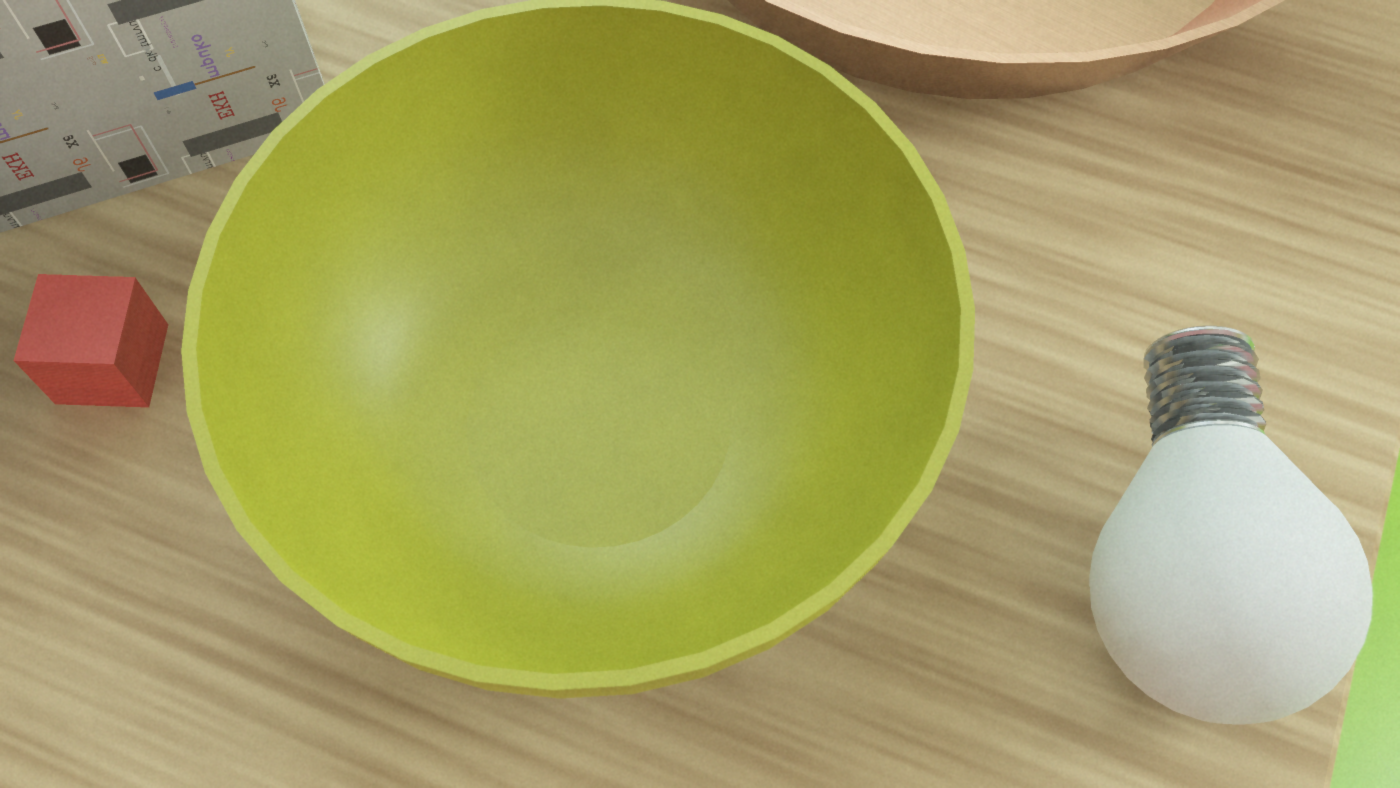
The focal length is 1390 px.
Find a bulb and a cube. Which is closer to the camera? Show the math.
Bulb: pixel (1225, 550), depth: about 28.1 cm
Cube: pixel (92, 340), depth: about 33.7 cm
Depths: 28.1 < 33.7
Closer to the camera: bulb
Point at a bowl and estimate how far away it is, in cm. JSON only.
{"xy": [579, 345], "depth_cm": 36.0}
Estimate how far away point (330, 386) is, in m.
0.334
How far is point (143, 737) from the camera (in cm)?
31.9
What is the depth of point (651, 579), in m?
0.329
